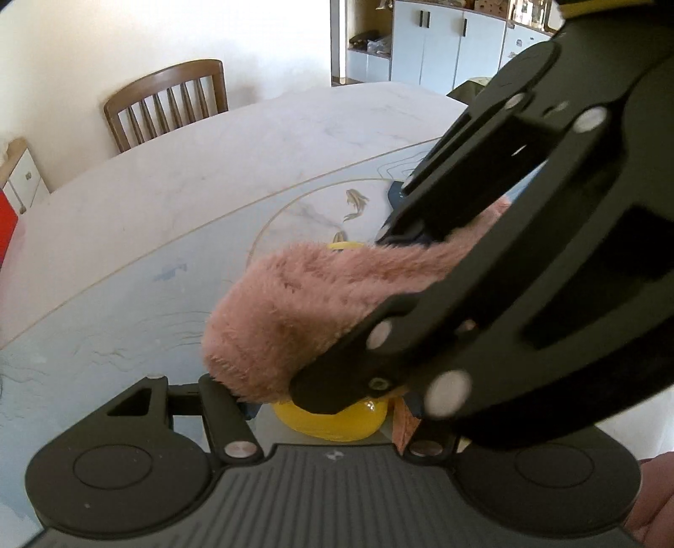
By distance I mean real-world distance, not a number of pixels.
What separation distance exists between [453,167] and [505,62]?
2192mm

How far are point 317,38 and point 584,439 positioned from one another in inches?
59.12

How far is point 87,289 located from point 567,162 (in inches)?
14.22

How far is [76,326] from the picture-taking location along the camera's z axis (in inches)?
8.87

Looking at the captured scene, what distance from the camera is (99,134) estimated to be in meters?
0.801

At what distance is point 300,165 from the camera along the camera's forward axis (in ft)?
1.215

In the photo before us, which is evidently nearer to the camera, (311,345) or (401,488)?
(401,488)

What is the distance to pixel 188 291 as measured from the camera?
252 mm

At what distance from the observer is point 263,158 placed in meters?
0.383

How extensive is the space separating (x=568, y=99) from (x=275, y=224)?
277mm

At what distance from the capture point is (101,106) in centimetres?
74.2

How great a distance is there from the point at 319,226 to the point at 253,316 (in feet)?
0.713

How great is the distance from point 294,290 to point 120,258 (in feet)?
0.930

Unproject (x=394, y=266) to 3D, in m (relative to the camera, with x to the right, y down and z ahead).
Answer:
(0.018, -0.005, 0.093)

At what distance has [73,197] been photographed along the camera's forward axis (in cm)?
36.3

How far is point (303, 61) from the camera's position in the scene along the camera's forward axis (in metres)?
1.117

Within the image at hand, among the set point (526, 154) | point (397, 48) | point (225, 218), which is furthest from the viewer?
point (397, 48)

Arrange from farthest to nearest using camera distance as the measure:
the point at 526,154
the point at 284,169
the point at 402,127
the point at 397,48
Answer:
the point at 397,48, the point at 402,127, the point at 284,169, the point at 526,154

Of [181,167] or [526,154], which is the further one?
[181,167]

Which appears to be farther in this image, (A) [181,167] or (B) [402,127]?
(B) [402,127]

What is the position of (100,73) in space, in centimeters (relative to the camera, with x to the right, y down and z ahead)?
(-78.5, -71.2, 66.1)

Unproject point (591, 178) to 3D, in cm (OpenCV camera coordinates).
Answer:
(4.1, -1.7, 3.6)

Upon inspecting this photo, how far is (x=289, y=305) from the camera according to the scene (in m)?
0.088
